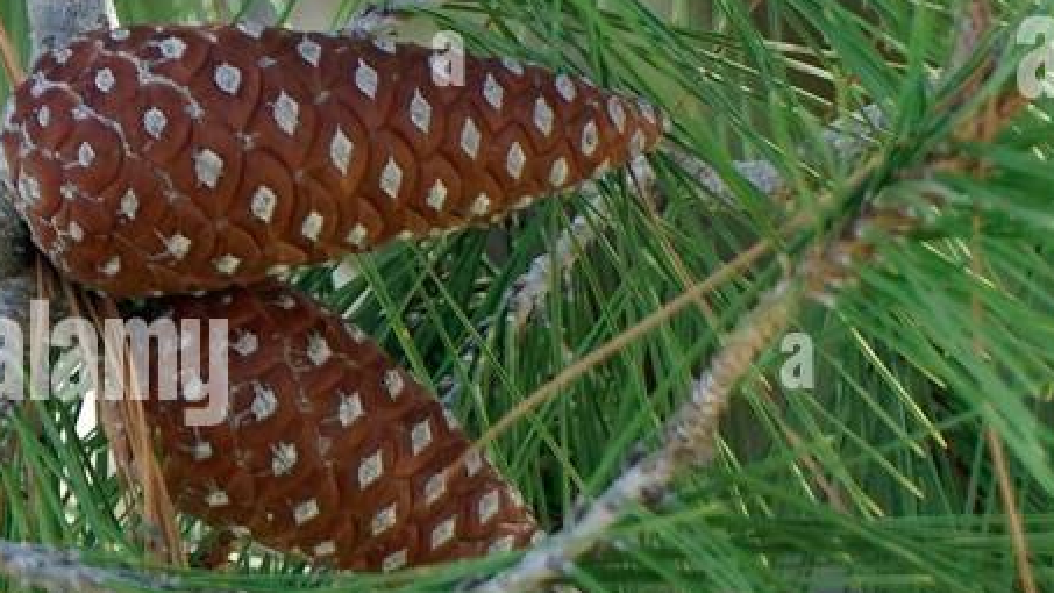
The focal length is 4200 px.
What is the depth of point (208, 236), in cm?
63.5
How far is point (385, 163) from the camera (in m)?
0.64
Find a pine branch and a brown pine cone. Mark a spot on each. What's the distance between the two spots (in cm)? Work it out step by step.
Pine branch: at (585, 524), depth ≈ 55.1 cm
Brown pine cone: at (282, 152), depth ≈ 63.3 cm
Difference across the image ≈ 6.6 cm
Depth difference = 63.3 - 55.1 = 8.2 cm
Distance = sqrt(difference across the image^2 + depth difference^2) = sqrt(6.6^2 + 8.2^2) = 10.5 cm
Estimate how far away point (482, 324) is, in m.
0.78
